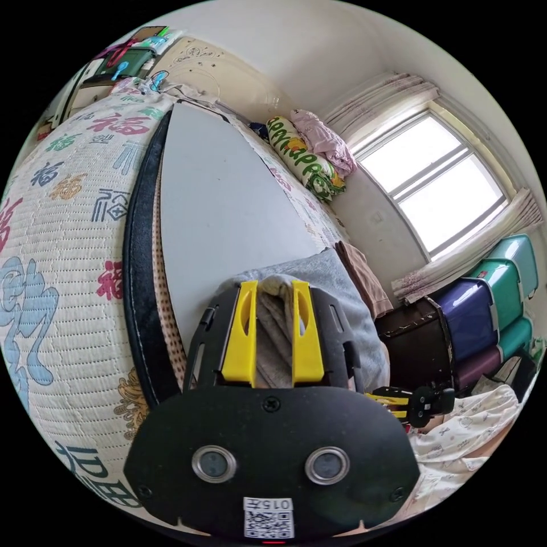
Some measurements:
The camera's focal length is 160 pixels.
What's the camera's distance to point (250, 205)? 33.3 centimeters.
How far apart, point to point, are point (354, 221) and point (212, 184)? 147.4 centimeters.
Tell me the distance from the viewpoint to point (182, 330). 13.8 centimeters.
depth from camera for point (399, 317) 92.3 centimeters.
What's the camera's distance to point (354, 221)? 138.7 centimeters.
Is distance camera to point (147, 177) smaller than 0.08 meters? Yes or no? No.
